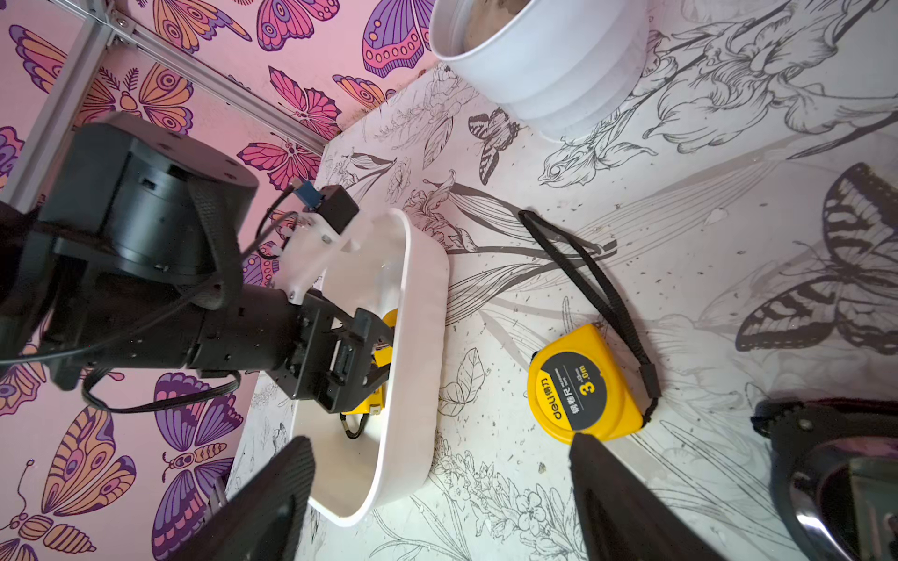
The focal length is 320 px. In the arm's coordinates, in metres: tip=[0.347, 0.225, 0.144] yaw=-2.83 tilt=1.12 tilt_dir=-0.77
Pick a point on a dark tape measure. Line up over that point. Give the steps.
Dark tape measure: pixel (578, 392)
Going straight down, the gripper lands at: (606, 451)
Error right in the picture ≈ -0.001 m
Error up in the picture ≈ 0.028 m
Picture right, in the arm's axes = (cos(yaw), sin(yaw)) = (cos(-2.83), sin(-2.83)) = (-0.952, -0.307)
Picture up, in the arm's axes = (-sin(yaw), cos(yaw)) = (0.307, -0.952)
Move = error right × picture right + error up × picture up = -0.001 × (-0.952, -0.307) + 0.028 × (0.307, -0.952) = (0.010, -0.026) m
Goal = tip + move = (0.347, 0.225) + (0.010, -0.026) = (0.357, 0.199) m
Distance to move = √(0.010² + (-0.026)²) = 0.028 m
Already lined up (within 0.02 m)? 0.028 ≥ 0.02, so no
